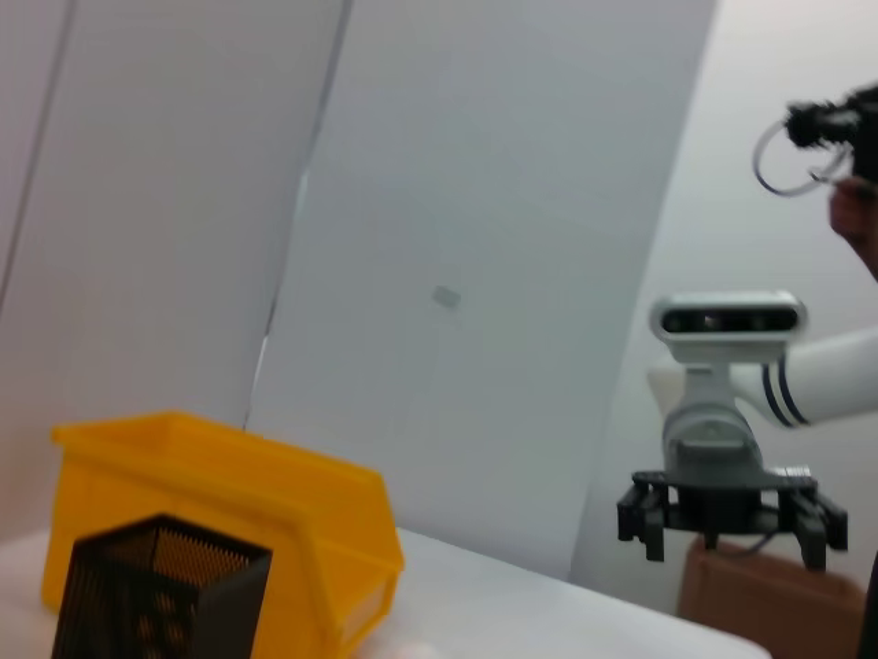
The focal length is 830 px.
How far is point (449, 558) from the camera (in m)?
0.863
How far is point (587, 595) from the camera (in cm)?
84.2
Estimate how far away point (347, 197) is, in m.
1.001
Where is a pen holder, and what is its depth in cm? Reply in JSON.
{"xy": [152, 592], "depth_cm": 38.8}
